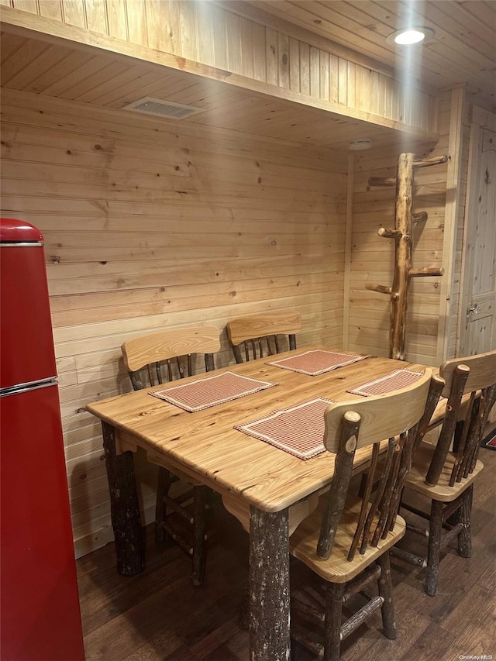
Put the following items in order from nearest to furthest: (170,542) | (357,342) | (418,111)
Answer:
1. (170,542)
2. (418,111)
3. (357,342)

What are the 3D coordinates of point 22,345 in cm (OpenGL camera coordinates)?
(-65, -4, -133)

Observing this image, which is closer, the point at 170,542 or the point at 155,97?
the point at 155,97

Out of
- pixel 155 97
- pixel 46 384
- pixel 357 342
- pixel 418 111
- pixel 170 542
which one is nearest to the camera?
pixel 46 384

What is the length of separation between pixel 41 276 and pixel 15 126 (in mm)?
895

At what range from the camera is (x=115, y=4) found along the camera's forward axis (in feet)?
4.77

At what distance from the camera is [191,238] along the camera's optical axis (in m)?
2.55

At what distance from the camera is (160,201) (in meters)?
2.39

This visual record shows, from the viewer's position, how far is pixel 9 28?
4.20 ft

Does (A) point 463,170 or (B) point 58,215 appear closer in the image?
(B) point 58,215

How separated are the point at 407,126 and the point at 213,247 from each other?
133cm

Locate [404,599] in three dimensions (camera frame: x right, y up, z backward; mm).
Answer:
(656, -1130, -1940)

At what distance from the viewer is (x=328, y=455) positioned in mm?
1432

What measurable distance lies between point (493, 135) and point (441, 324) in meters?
1.41

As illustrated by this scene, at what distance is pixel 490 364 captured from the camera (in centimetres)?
168

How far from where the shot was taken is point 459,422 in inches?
89.7

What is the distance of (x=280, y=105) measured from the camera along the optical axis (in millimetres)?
2123

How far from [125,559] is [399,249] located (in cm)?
237

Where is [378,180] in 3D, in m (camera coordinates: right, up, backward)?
(0.87, 0.99, -3.07)

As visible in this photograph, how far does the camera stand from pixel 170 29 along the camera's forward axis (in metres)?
1.59

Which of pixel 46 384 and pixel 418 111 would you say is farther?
pixel 418 111

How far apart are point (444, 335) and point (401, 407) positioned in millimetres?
1964

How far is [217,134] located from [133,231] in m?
0.77
